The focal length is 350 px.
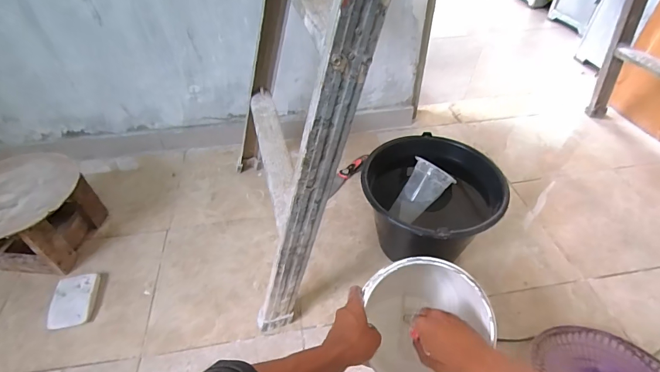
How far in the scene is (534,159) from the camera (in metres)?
0.99

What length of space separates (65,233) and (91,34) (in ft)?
1.46

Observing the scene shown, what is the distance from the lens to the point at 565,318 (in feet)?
2.21

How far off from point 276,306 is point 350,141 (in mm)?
608

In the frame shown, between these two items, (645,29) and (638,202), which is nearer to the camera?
(638,202)

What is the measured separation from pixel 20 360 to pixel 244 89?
73.3cm

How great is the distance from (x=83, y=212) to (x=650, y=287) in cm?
119.8

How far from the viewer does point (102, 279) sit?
0.73 metres

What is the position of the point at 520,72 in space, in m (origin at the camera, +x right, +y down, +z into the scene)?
(0.803, -0.479, 1.479)

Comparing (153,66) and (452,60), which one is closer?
(153,66)

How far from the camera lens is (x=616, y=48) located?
93.3 cm

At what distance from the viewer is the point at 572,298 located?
2.291 feet

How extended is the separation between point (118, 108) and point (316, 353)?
33.86 inches

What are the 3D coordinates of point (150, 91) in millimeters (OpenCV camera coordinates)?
(-467, -246, 911)

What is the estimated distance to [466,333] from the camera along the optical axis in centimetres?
44.4

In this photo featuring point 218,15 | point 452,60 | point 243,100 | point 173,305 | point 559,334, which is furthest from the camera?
point 452,60

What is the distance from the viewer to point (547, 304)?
2.272 ft

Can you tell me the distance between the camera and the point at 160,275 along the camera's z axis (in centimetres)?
74.1

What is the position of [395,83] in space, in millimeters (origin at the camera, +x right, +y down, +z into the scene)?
(193, -300, 1025)

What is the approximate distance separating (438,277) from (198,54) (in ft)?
2.48

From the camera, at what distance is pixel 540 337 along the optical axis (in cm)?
60.5

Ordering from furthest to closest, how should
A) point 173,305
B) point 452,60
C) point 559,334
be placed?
point 452,60
point 173,305
point 559,334

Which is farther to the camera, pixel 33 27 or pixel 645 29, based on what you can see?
pixel 645 29
